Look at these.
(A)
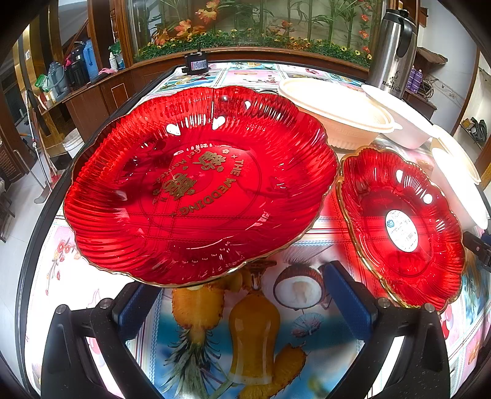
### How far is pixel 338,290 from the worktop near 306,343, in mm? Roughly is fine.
37 millimetres

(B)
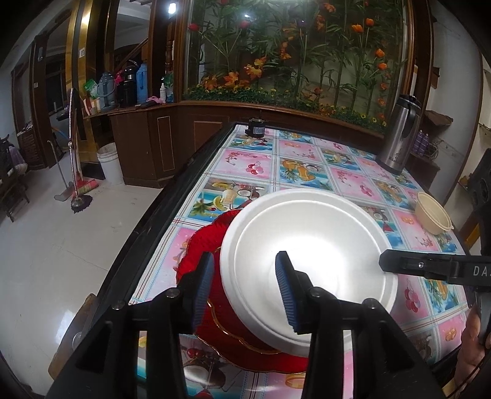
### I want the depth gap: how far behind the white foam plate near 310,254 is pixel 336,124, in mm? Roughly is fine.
1024 millimetres

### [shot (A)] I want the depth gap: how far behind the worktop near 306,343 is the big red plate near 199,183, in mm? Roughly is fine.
71 millimetres

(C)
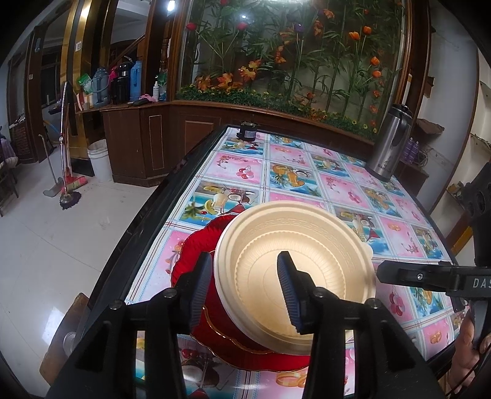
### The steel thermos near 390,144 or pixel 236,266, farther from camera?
the steel thermos near 390,144

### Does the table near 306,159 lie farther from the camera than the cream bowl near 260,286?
yep

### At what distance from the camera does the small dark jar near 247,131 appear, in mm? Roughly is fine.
595 millimetres

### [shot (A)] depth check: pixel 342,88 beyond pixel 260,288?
yep

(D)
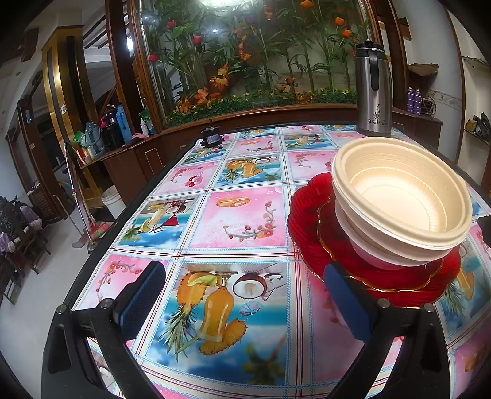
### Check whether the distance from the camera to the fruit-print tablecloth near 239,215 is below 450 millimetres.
yep

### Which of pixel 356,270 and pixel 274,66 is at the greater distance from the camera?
pixel 274,66

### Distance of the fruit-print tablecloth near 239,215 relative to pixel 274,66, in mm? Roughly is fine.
1289 millimetres

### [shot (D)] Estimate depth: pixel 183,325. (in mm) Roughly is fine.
148 millimetres

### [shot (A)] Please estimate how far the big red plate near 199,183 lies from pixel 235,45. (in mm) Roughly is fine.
1223 millimetres

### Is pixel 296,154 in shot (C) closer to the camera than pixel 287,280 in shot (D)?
nope

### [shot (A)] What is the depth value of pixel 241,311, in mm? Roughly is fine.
99 millimetres

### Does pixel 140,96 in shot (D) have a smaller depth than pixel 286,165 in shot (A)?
nope

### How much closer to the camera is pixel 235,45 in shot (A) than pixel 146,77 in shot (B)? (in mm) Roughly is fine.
235 millimetres

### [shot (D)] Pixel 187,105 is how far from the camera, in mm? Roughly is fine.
1247 millimetres

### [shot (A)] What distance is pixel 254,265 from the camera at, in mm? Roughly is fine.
116 millimetres

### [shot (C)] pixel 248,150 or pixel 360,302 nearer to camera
pixel 360,302

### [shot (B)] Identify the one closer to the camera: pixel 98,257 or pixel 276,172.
pixel 276,172

